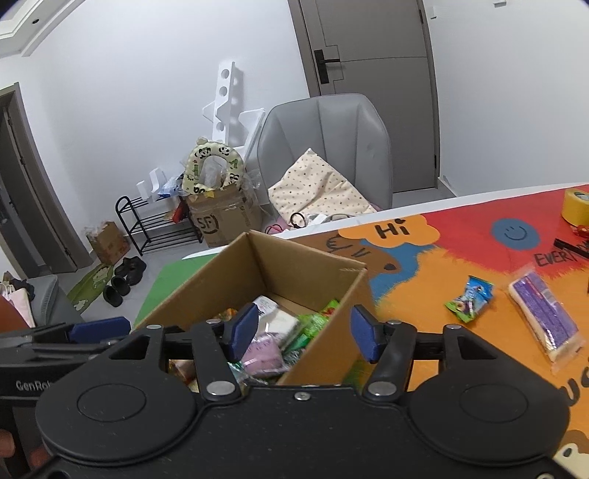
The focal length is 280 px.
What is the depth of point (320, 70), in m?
1.508
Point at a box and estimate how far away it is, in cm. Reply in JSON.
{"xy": [232, 213], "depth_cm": 172.0}
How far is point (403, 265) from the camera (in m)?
0.368
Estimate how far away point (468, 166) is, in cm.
141.1
